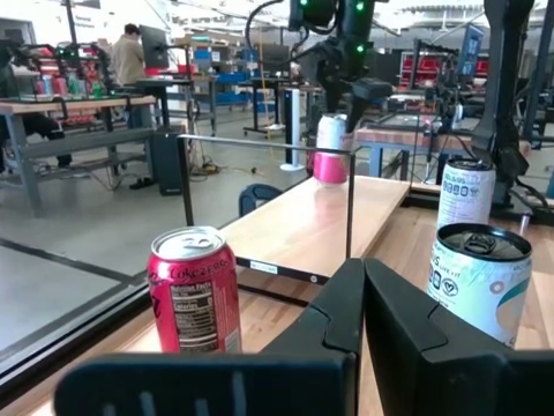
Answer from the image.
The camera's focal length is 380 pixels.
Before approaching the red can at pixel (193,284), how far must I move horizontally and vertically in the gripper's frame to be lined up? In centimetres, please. Aligning the claw with the red can at pixel (193,284) in the gripper frame takes 10.8 cm left and 8.4 cm down.
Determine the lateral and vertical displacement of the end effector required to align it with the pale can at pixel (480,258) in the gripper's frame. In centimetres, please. The alignment correction needed for the pale can at pixel (480,258) in the end effector's frame is 7.3 cm right and 3.9 cm down.
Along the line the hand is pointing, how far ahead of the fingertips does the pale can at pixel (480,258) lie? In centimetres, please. It's 8.9 cm.
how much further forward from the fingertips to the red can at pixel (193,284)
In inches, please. Estimated 5.3 in.
